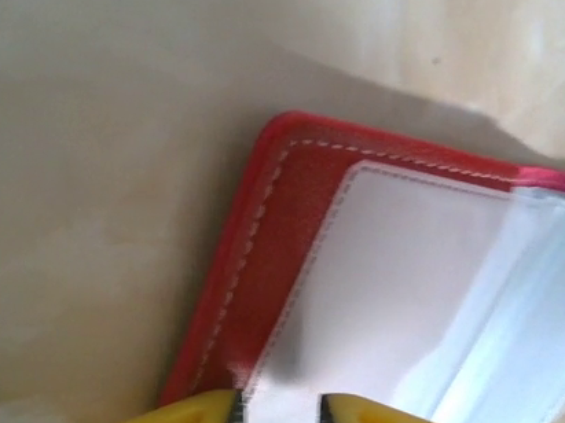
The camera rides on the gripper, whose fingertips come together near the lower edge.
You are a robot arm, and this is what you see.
Q: From the camera, how far is the red card holder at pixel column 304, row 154?
A: 2.9 inches
Q: In the camera on the hand, the red card holder is how much up or down from the gripper center line?
A: Up: 1.9 inches
Q: By how much, and which way, is the red card holder off to the side of the gripper?
A: Right: 0.1 inches
